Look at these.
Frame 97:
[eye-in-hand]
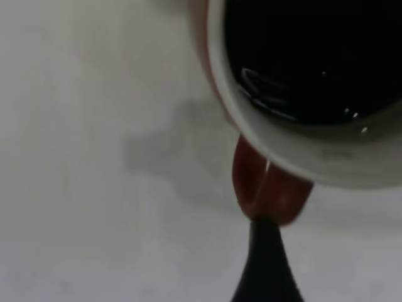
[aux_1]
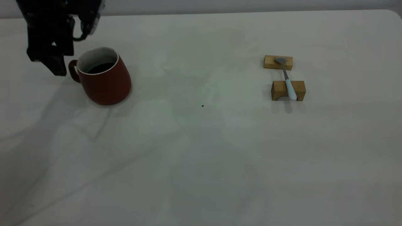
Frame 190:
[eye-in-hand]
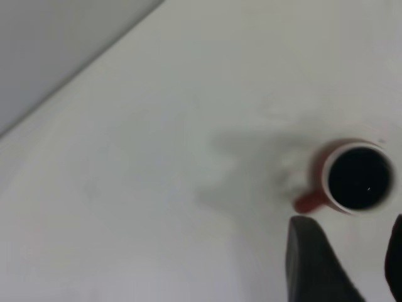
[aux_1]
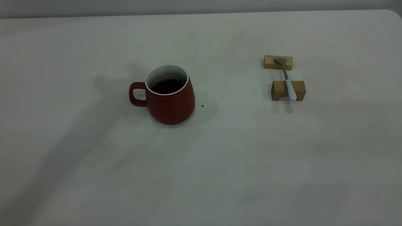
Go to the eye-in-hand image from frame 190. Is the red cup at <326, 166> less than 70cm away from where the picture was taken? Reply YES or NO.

YES.

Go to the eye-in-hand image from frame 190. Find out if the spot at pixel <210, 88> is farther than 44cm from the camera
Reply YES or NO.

YES.

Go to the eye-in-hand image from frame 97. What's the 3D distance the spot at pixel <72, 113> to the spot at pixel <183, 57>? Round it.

7cm.

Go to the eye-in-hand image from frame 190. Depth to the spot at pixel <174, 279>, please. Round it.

57cm.

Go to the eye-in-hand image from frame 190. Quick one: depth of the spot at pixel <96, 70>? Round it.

59cm.

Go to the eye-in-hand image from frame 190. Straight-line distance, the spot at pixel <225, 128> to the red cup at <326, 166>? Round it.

16cm.

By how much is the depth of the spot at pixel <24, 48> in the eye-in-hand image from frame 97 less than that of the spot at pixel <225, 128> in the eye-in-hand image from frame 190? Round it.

36cm.

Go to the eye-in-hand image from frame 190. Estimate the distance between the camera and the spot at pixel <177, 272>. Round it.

56cm.

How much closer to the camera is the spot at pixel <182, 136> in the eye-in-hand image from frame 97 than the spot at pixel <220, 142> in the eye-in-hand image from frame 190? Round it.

34cm.

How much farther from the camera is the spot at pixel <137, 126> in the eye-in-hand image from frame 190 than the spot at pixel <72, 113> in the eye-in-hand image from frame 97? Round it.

36cm.

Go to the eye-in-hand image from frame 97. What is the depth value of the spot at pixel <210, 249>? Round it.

25cm.

